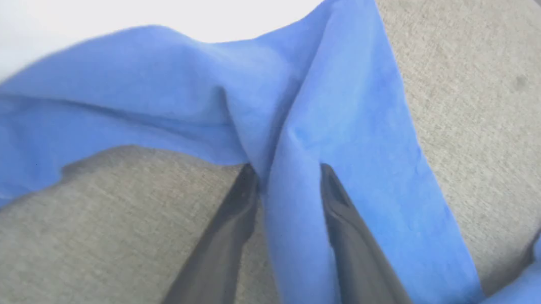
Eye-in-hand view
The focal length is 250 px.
The distance separating the surface at column 491, row 258 and the surface at column 146, row 254 is roughly 16.8 centimeters.
The camera sees the surface at column 182, row 7 at a depth of 10.3 centimeters.
The estimated depth of the surface at column 491, row 258 from the camera is 12.7 centimeters.
Checking the surface at column 296, row 186 against the surface at column 184, row 4, the farther from the camera turns out to be the surface at column 184, row 4.
The surface at column 146, row 254 appears at a camera distance of 9.5 centimeters.
The 3D distance between the surface at column 222, row 167 and the surface at column 246, row 4 comes to 7.3 centimeters.
The distance between the lens and the surface at column 246, row 4 is 10.9 centimeters.
